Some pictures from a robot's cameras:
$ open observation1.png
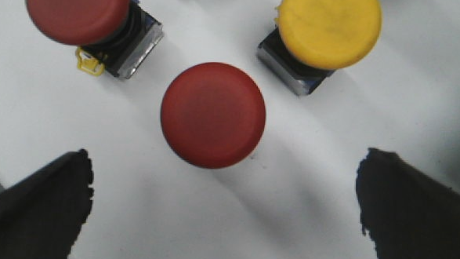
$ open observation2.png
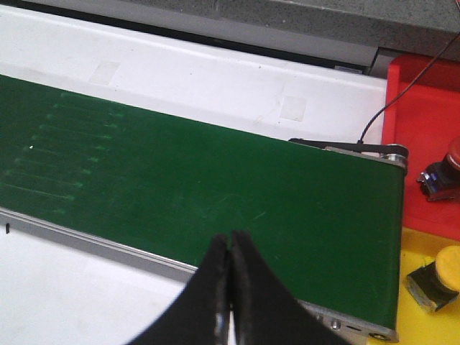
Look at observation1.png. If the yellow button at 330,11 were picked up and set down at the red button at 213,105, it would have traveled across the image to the left.
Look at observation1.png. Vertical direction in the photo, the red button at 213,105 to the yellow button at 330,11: up.
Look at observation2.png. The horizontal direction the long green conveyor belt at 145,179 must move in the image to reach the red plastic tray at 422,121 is right.
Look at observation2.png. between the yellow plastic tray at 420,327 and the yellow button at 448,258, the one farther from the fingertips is the yellow plastic tray.
